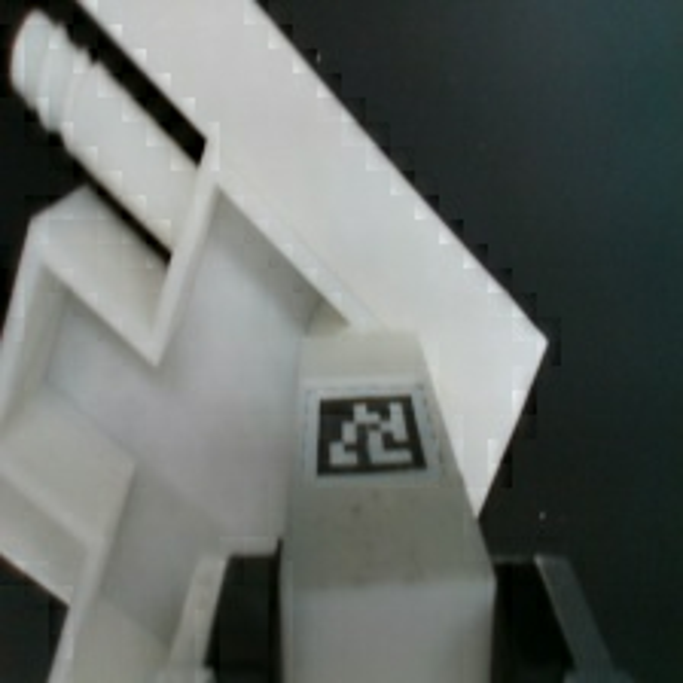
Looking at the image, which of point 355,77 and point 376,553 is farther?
point 355,77

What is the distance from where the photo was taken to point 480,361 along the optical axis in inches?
4.99

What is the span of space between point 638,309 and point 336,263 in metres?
0.107

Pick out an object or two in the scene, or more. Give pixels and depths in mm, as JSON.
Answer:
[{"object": "black-and-white square tag", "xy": [373, 434], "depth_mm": 84}]

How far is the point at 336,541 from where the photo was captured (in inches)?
2.76

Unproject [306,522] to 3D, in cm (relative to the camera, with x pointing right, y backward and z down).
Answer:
(-0.6, -7.2, 1.6)

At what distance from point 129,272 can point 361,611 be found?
9.6cm

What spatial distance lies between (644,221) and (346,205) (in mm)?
103

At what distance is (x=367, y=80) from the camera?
0.463ft

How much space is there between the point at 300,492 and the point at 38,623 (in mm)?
138

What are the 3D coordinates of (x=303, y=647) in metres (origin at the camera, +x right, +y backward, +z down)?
(-0.006, -0.066, 0.024)

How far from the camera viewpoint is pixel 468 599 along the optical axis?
0.220ft

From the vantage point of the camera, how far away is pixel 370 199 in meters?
0.117

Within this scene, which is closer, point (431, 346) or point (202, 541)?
point (431, 346)

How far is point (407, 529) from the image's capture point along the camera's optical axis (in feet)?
0.234

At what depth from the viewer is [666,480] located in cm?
17.3

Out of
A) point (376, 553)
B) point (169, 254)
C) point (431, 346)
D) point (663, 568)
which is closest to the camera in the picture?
point (376, 553)

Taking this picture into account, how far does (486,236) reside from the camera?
0.499 feet
